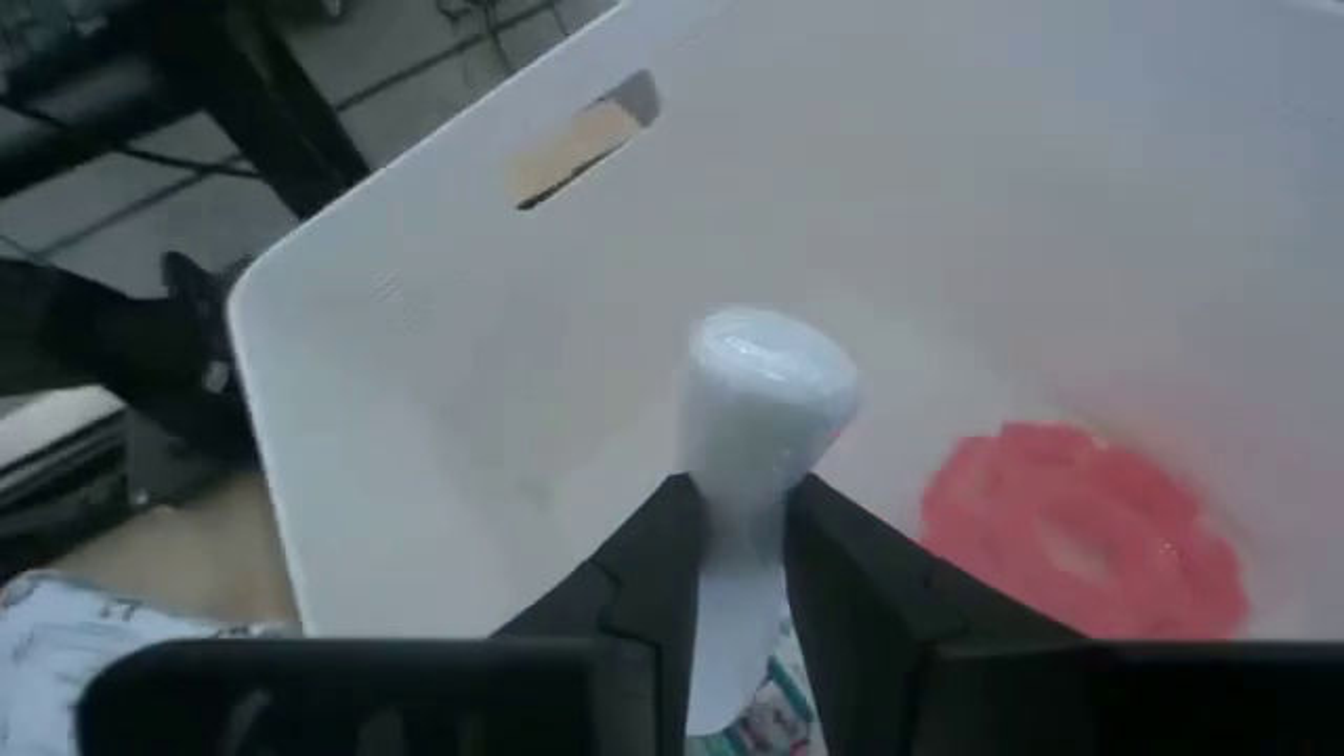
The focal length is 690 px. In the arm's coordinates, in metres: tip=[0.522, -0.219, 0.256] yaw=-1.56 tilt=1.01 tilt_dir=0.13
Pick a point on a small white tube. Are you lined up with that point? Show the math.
Small white tube: at (757, 410)
Spot straight below the gripper: (740, 498)
Error right in the picture ≈ 0.004 m
Error up in the picture ≈ 0.009 m
Picture right, in the arm's axes = (cos(yaw), sin(yaw)) = (cos(-1.56), sin(-1.56)) = (0.011, -1.000)
Picture up, in the arm's axes = (-sin(yaw), cos(yaw)) = (1.000, 0.011)
Move = error right · picture right + error up · picture up = 0.004 · (0.011, -1.000) + 0.009 · (1.000, 0.011) = (0.009, -0.004) m
Target = tip + move = (0.522, -0.219) + (0.009, -0.004) = (0.531, -0.223) m
Length of the move = √(0.009² + (-0.004)²) = 0.010 m
Lined up (within 0.02 m)? 0.010 < 0.02, so yes
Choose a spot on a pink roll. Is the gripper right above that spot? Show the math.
Pink roll: at (1080, 526)
Spot straight below the gripper: (740, 498)
Error right in the picture ≈ 0.128 m
Error up in the picture ≈ 0.074 m, ignoring height (the point only appears below the landing spot because of the viewpoint)
Picture right, in the arm's axes = (cos(yaw), sin(yaw)) = (cos(-1.56), sin(-1.56)) = (0.011, -1.000)
Picture up, in the arm's axes = (-sin(yaw), cos(yaw)) = (1.000, 0.011)
Move = error right · picture right + error up · picture up = 0.128 · (0.011, -1.000) + 0.074 · (1.000, 0.011) = (0.075, -0.127) m
Target = tip + move = (0.522, -0.219) + (0.075, -0.127) = (0.597, -0.346) m
Length of the move = √(0.075² + (-0.127)²) = 0.147 m
Lined up (within 0.02 m)? 0.147 ≥ 0.02, so no
